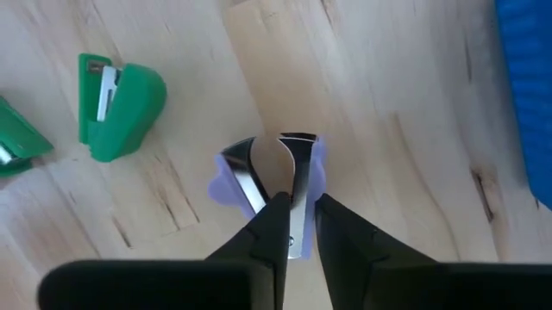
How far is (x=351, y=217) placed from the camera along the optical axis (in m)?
0.08

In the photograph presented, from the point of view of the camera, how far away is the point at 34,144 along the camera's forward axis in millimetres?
114

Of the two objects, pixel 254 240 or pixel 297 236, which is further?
pixel 297 236

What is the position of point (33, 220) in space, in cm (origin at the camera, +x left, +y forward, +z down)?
(11.4, 13.0, 3.0)

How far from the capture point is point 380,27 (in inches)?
4.27

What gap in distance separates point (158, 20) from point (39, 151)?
0.240ft

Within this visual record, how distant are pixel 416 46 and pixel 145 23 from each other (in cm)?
10.8

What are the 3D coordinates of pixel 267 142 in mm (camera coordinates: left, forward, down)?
(4, 120, -6)

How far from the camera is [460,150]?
119mm

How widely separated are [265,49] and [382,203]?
0.08 metres

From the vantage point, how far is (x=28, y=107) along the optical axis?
0.388 feet

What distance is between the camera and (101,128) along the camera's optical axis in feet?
0.34

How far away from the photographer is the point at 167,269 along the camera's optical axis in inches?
1.36

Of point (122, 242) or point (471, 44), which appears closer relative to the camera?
point (471, 44)

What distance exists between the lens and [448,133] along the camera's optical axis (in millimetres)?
117

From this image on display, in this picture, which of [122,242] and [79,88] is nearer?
[79,88]

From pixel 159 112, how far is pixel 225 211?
5.2cm

